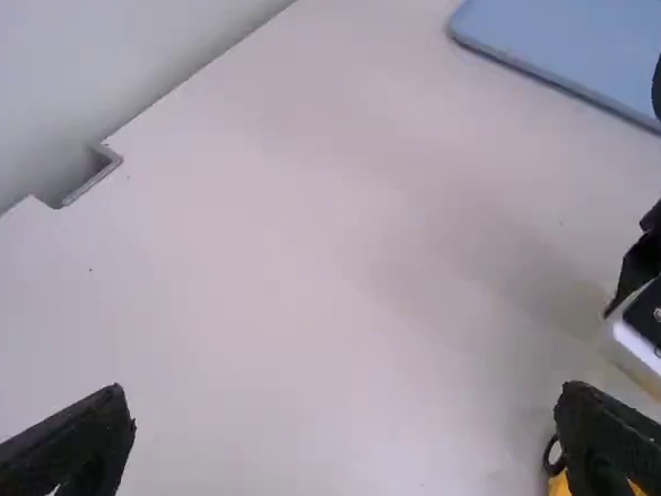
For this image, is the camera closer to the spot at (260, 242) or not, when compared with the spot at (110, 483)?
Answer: No.
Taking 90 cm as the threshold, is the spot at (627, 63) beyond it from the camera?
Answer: No.
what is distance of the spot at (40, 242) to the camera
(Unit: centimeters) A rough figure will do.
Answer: 32 cm.
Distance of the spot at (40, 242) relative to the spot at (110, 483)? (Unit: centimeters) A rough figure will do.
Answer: 29 cm.
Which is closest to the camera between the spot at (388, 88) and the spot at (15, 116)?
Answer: The spot at (15, 116).
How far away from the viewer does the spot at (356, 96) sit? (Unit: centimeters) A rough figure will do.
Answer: 43 cm.
